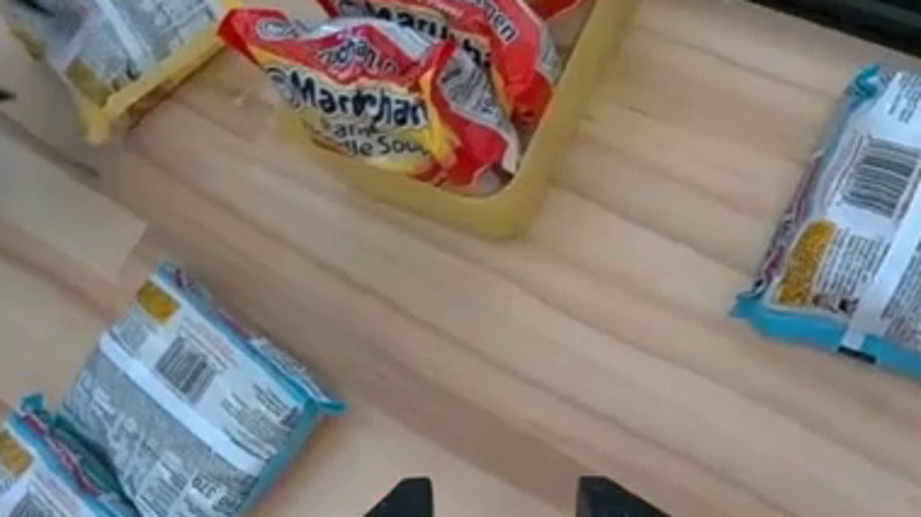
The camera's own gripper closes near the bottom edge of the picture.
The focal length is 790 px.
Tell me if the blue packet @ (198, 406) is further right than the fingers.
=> no
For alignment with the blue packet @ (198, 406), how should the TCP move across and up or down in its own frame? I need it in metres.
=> To line the gripper up with the blue packet @ (198, 406) in its own frame, it should move 0.128m to the left and 0.094m down.
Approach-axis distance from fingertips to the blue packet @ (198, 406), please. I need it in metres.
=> The approach depth from the fingertips to the blue packet @ (198, 406) is about 0.257m.
